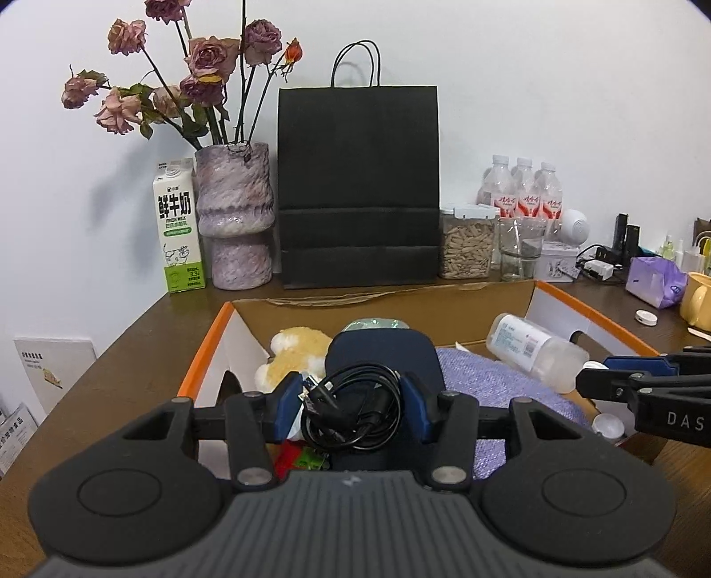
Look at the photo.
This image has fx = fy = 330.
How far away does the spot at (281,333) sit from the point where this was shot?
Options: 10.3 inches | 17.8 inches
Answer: 10.3 inches
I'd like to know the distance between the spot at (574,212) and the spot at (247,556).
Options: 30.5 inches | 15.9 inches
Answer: 30.5 inches
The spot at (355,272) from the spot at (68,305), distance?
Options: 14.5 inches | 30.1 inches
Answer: 30.1 inches
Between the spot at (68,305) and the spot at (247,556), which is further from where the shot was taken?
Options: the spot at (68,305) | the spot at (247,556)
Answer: the spot at (68,305)
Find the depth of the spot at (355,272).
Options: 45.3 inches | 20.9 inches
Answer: 20.9 inches
